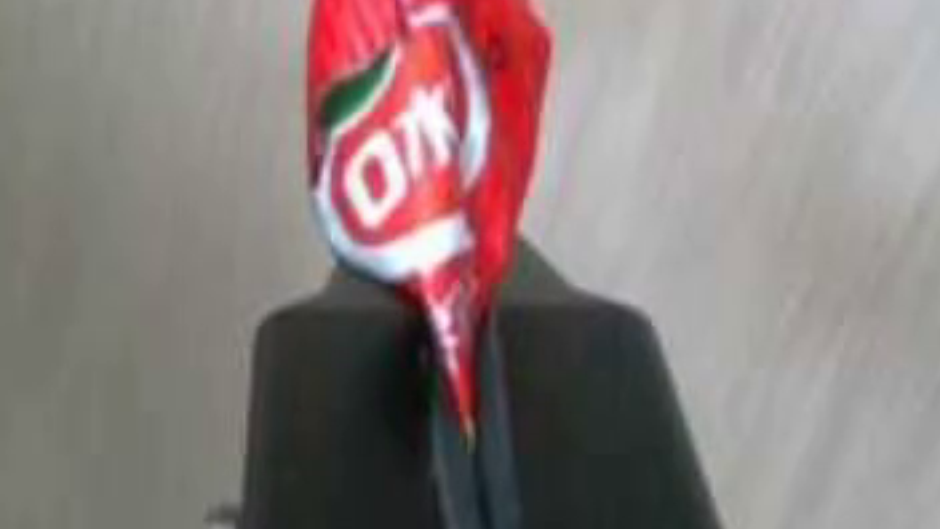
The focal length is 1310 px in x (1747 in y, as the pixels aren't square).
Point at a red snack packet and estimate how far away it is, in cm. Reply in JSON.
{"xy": [425, 46], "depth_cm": 12.0}
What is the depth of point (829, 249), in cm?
17.7
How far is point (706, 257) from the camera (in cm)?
17.9
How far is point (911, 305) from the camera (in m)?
0.174
